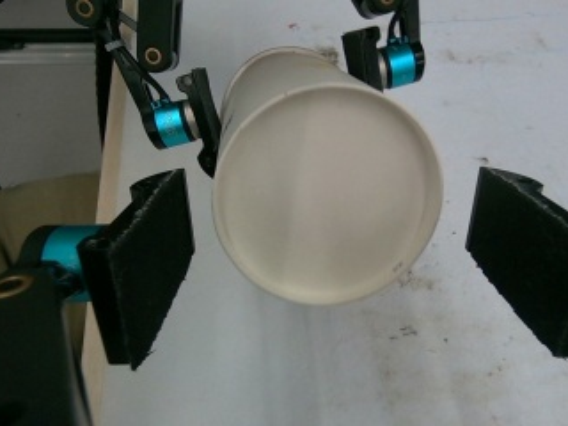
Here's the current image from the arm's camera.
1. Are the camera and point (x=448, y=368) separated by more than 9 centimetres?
Yes
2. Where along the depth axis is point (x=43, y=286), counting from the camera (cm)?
6
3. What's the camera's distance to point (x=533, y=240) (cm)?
8
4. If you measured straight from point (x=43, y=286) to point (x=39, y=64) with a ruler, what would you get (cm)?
149
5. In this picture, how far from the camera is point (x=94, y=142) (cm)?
110
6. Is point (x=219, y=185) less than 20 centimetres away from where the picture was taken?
Yes
